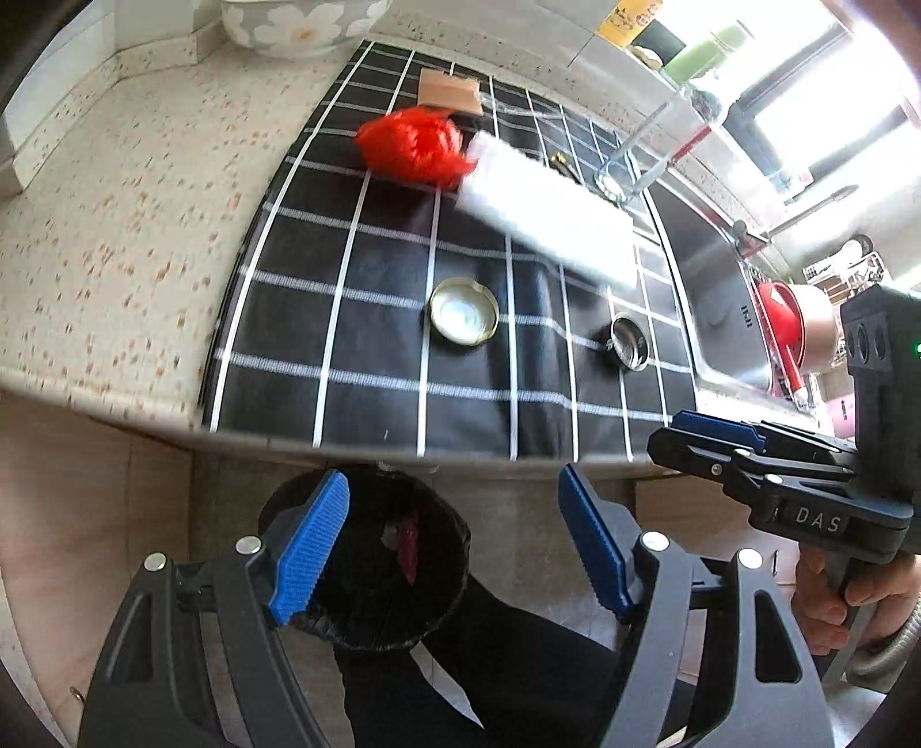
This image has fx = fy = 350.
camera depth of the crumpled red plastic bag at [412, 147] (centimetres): 18
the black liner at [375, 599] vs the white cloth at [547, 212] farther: black liner
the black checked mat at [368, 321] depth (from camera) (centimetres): 18
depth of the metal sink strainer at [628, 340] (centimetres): 25
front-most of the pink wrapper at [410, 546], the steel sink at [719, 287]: pink wrapper
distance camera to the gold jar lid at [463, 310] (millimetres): 206
